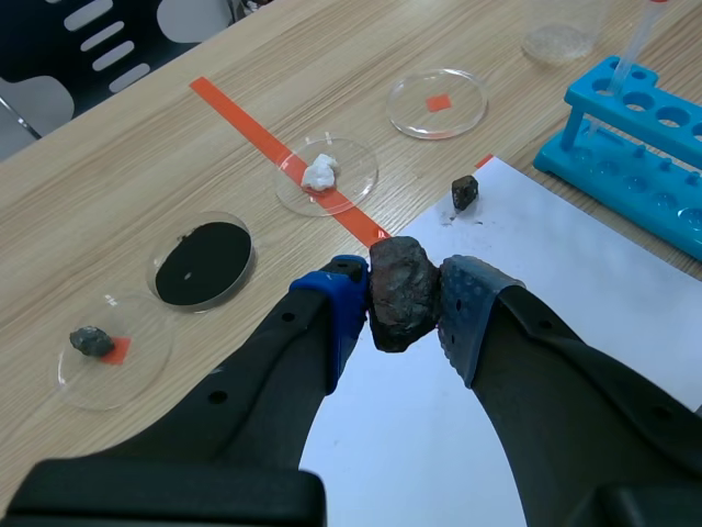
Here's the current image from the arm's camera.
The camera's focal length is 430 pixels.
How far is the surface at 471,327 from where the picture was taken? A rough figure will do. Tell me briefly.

Estimated at 12 cm.

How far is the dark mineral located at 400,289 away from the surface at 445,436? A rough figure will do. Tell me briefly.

I'd say 16 cm.

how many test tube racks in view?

Just one

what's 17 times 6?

102

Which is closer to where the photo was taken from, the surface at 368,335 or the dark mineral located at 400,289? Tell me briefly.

Pretty sure it's the dark mineral located at 400,289.

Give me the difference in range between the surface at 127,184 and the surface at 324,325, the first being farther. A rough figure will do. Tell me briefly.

Close to 31 cm.

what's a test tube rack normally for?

It holds test tubes upright.

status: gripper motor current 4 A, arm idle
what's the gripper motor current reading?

4 A

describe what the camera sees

A gripper holds a dark rock over a wooden table with a white sheet, several round clear dishes, orange tape and a blue rack.

